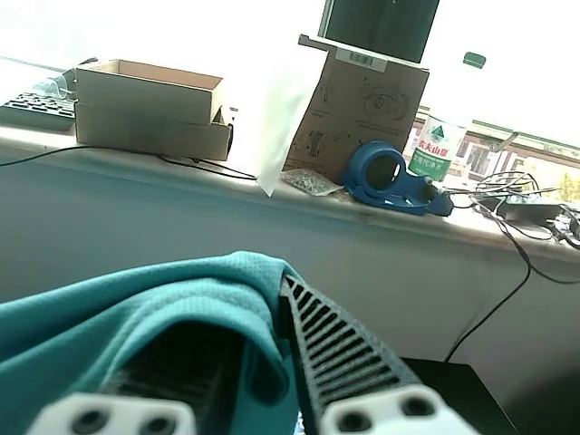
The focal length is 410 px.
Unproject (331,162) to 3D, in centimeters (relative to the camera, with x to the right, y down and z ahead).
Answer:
(6.7, -7.3, 60.8)

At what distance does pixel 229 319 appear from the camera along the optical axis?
10.4 cm

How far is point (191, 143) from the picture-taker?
547 mm

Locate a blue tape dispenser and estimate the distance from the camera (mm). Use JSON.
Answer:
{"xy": [393, 177], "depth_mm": 612}

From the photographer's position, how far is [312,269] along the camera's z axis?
61.4cm

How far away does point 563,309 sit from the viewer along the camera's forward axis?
2.239ft

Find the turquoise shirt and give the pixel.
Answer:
[136,308]

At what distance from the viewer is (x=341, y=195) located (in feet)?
1.887

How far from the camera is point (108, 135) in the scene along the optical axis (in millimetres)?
522

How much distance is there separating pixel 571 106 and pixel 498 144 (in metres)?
0.178

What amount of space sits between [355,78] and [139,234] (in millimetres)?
366

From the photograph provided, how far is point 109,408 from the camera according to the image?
7.3cm

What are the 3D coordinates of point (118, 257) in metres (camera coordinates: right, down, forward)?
(-0.236, 0.065, 0.582)

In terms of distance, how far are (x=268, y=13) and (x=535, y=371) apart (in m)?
0.806

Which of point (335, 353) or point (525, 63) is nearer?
point (335, 353)

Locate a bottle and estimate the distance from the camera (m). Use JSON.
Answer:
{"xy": [439, 145], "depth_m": 0.623}

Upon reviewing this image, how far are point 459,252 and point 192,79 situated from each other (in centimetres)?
48.0

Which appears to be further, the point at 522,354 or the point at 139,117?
the point at 522,354

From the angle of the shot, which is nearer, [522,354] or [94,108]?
[94,108]

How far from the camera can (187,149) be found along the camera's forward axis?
550 mm
